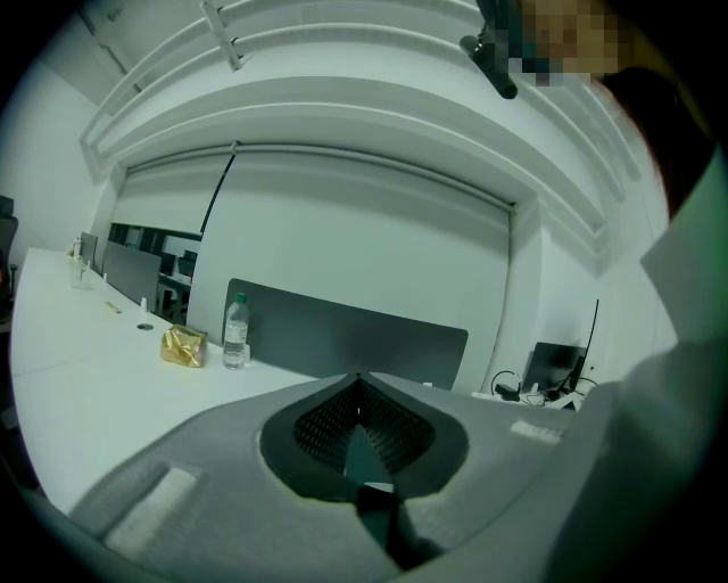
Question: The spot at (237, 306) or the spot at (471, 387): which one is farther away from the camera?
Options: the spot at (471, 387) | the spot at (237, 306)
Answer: the spot at (471, 387)

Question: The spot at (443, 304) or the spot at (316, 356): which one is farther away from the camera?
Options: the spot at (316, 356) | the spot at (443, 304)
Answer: the spot at (443, 304)

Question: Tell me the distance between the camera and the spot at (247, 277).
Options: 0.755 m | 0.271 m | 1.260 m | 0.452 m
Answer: 0.755 m

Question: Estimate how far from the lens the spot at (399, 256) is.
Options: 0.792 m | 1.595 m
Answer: 0.792 m

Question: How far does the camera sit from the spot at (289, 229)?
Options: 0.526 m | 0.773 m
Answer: 0.773 m

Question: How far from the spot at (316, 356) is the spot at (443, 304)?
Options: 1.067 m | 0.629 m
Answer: 0.629 m

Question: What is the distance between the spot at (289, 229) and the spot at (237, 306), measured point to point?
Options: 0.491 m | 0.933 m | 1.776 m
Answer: 0.491 m

